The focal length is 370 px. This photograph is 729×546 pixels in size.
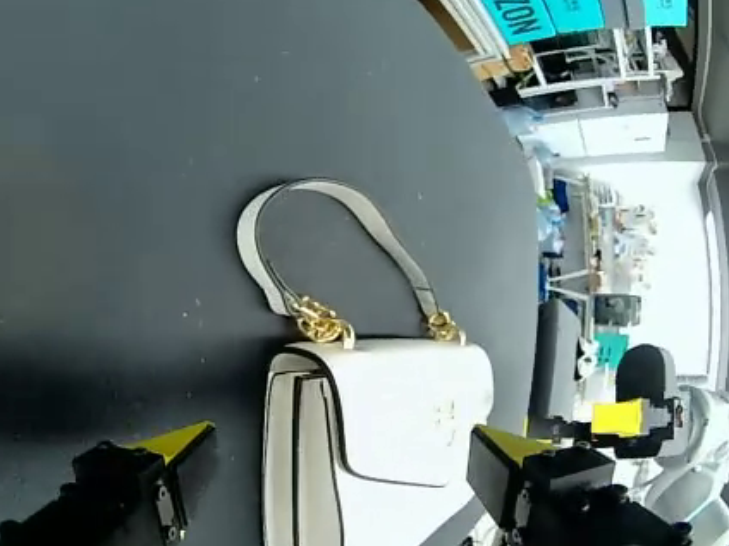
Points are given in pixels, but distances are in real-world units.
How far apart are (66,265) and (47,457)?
7.5cm

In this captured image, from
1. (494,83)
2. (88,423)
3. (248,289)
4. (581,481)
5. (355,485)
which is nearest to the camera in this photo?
(581,481)

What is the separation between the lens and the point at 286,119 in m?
0.19

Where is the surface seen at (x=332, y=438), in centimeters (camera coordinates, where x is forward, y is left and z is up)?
(13.8, 1.3, -6.8)

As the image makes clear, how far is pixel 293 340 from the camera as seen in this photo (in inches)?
7.44

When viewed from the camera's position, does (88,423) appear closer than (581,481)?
No

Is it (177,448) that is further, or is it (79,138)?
(79,138)

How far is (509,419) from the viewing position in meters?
0.55

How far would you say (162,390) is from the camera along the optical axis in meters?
0.13

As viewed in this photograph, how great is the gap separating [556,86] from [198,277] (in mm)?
4124

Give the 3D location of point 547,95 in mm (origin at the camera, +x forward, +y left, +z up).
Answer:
(3315, -2028, 1997)

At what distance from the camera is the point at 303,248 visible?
199 millimetres

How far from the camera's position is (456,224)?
36.4 cm

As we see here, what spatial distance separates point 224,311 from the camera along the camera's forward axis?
157 millimetres

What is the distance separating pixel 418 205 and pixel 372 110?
3.50 inches

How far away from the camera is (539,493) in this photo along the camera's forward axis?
0.205 ft

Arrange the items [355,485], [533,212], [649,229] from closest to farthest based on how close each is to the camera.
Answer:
[355,485], [533,212], [649,229]

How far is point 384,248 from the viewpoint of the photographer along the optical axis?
0.850 ft

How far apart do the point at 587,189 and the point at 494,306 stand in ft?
16.54

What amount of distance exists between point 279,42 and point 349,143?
8.4 cm

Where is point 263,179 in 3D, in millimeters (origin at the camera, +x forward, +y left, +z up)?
(178, 51, 49)

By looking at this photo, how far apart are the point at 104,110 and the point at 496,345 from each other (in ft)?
1.59

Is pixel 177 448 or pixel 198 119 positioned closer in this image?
pixel 177 448
